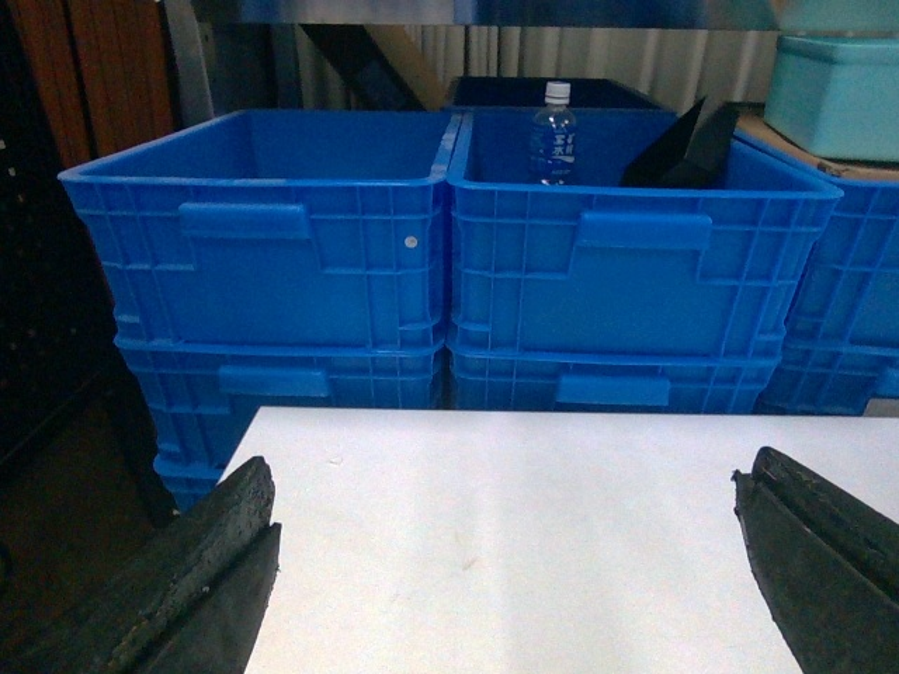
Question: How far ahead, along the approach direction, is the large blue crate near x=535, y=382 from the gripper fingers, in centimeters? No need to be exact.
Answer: 37 cm

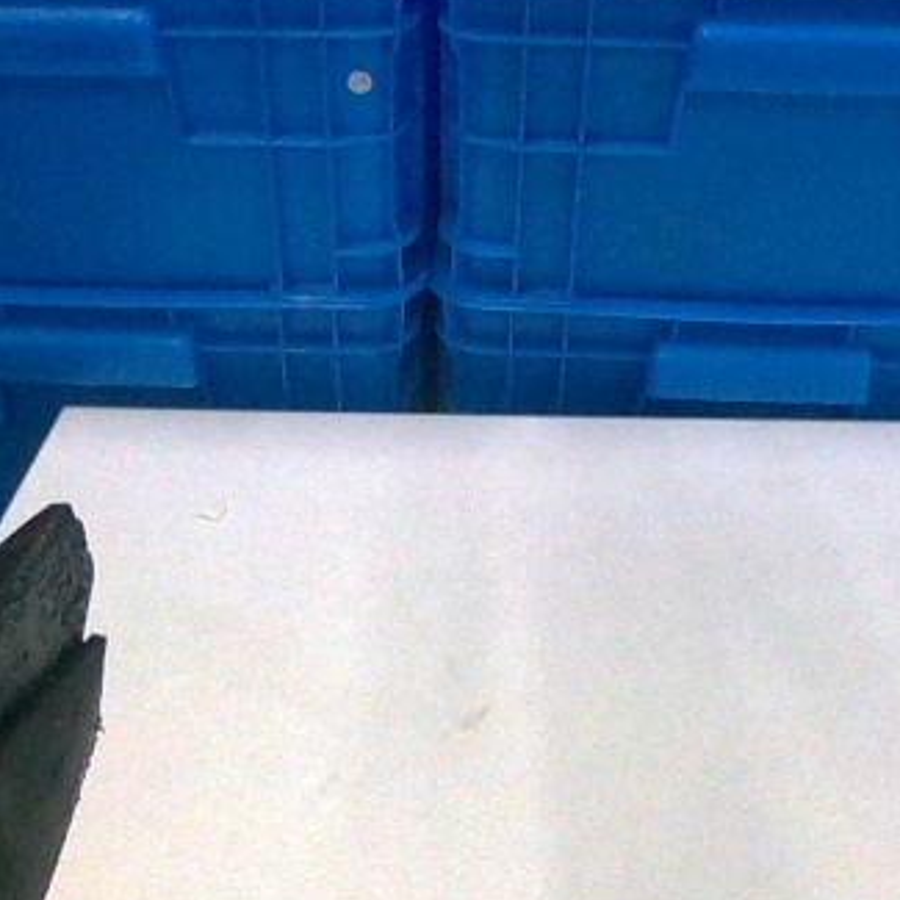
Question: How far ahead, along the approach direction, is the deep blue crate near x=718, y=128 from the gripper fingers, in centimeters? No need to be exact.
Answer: 37 cm

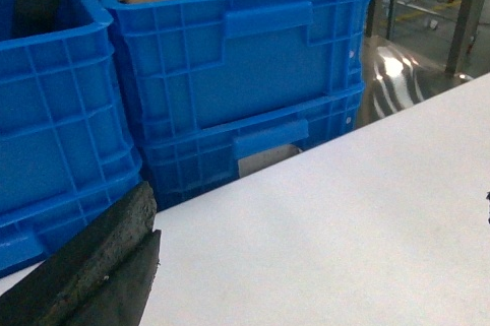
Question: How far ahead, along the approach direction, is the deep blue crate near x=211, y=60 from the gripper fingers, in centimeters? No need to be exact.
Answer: 33 cm

